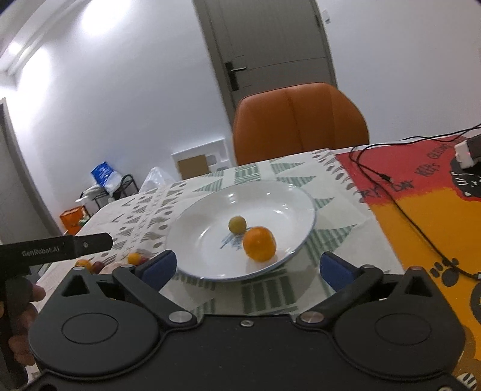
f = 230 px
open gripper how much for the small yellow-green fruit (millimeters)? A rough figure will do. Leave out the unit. 26
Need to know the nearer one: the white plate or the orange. orange
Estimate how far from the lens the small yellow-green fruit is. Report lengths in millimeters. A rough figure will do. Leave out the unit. 312
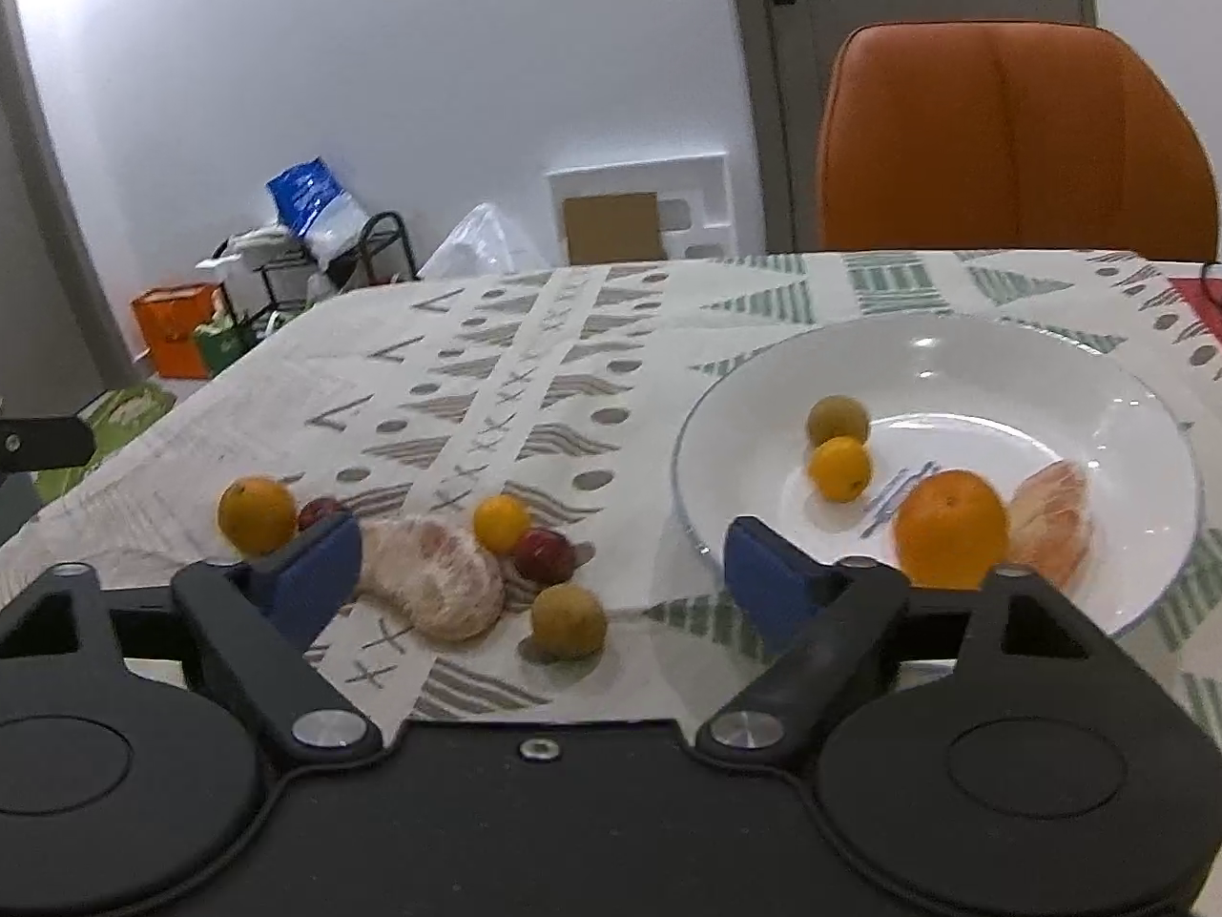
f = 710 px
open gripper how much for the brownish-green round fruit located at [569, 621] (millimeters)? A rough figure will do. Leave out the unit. 25
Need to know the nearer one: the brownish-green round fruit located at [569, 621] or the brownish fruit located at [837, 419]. brownish-green round fruit
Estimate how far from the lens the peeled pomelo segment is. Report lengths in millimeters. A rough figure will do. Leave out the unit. 262
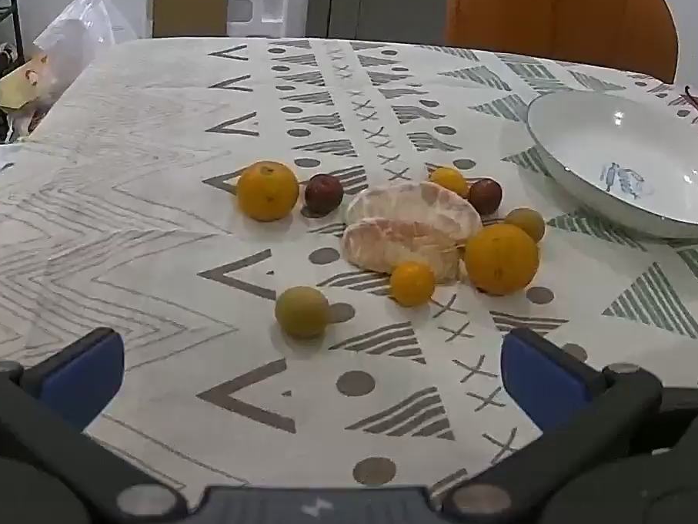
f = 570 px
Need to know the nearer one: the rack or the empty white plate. empty white plate
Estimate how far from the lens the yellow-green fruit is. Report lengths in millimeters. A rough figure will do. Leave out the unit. 281
